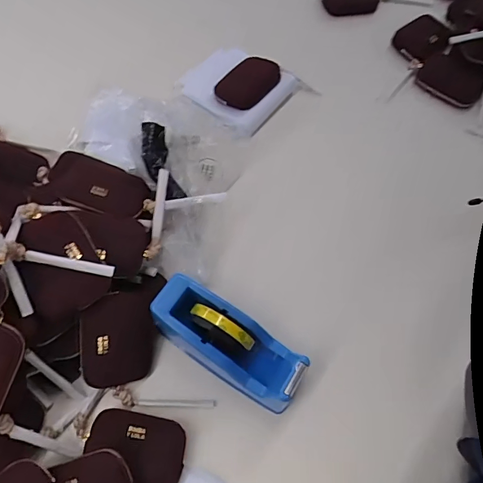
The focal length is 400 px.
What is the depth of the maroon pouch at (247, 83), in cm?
70.4
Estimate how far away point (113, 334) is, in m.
0.50
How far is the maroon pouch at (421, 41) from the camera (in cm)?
80.1
